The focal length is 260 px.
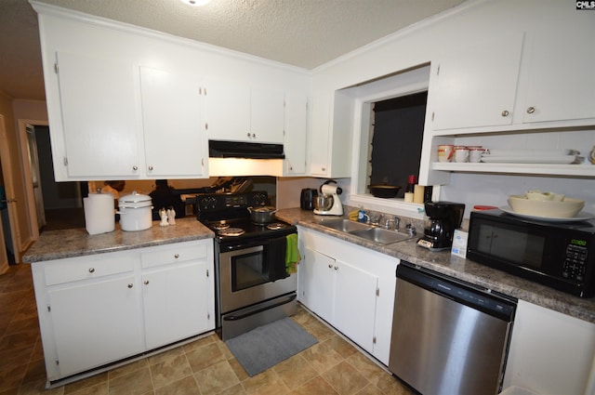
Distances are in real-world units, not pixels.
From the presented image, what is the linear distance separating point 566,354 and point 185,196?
9.09ft

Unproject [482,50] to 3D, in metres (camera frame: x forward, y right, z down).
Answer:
(1.53, 1.09, -0.87)

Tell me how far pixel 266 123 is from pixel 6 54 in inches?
93.9

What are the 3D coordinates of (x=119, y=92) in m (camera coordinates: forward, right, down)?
(1.94, -1.33, -0.79)

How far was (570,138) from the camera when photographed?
1482mm

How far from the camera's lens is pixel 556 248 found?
1189 mm

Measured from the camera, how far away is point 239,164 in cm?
282

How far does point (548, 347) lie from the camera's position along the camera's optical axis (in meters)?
1.16

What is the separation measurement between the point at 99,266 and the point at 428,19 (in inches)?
109

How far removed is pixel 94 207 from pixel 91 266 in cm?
47

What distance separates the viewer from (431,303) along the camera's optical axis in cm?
153

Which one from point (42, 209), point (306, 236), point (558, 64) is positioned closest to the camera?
point (558, 64)

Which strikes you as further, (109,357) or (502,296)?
(109,357)

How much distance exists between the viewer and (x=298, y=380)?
1836mm

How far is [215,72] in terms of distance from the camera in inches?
91.1

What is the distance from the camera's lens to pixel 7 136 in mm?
3623

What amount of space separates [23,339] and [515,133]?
4.08 metres

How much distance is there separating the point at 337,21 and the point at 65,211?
835 centimetres

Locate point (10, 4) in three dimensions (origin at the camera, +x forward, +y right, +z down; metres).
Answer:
(1.61, -1.78, -1.20)

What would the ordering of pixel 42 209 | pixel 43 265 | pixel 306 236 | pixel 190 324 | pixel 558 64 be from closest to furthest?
pixel 558 64
pixel 43 265
pixel 190 324
pixel 306 236
pixel 42 209

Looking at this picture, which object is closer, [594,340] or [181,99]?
[594,340]

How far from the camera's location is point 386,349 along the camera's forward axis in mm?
1854

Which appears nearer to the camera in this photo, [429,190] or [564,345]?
[564,345]
